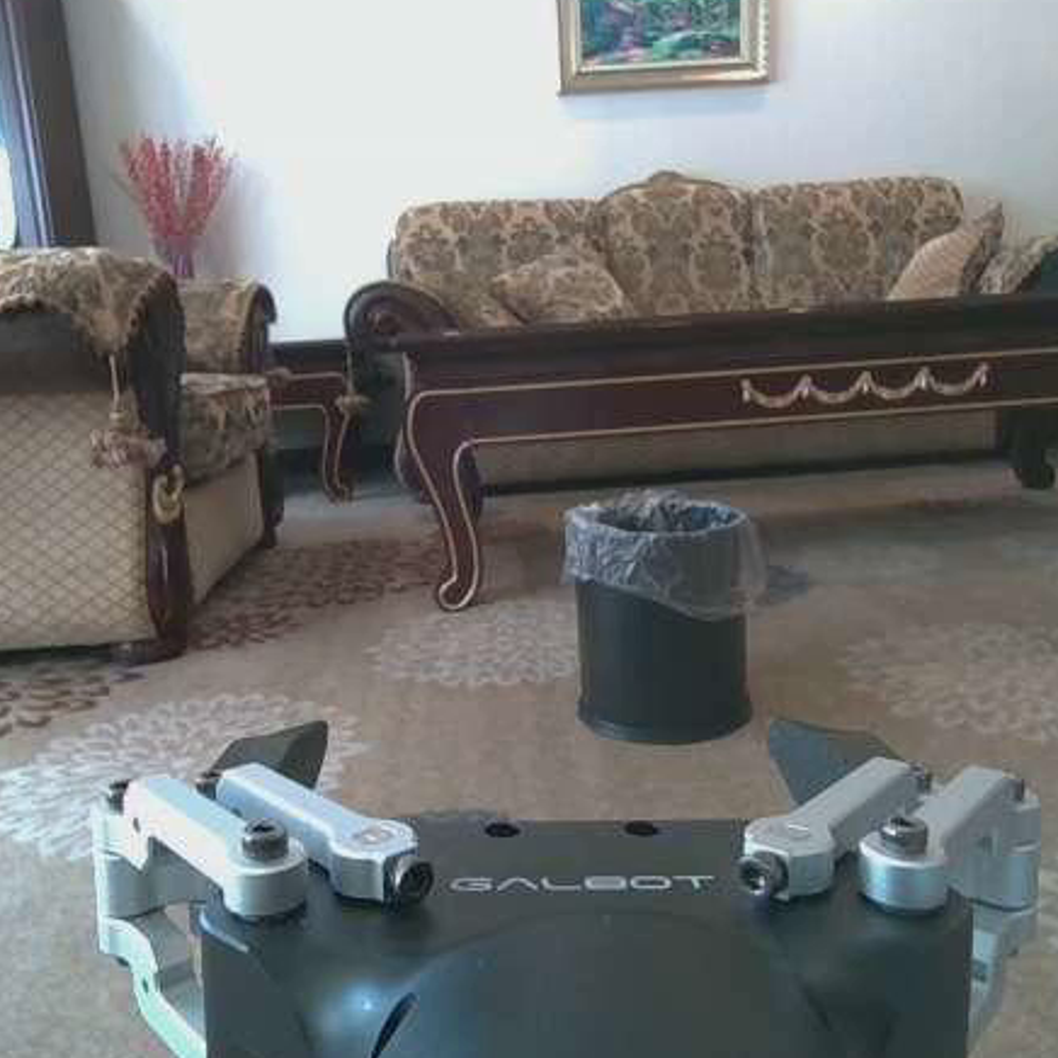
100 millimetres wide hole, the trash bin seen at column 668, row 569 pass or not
no

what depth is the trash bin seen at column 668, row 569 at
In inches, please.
approximately 43.6 inches

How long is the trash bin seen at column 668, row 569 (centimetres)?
approximately 33.9 centimetres

